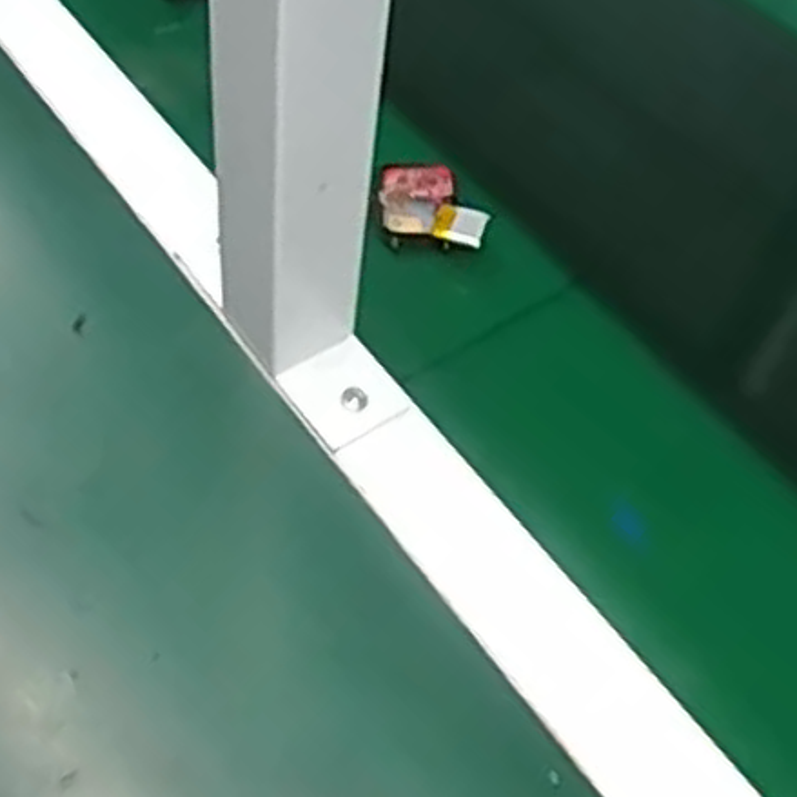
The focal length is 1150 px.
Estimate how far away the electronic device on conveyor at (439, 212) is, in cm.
50.4
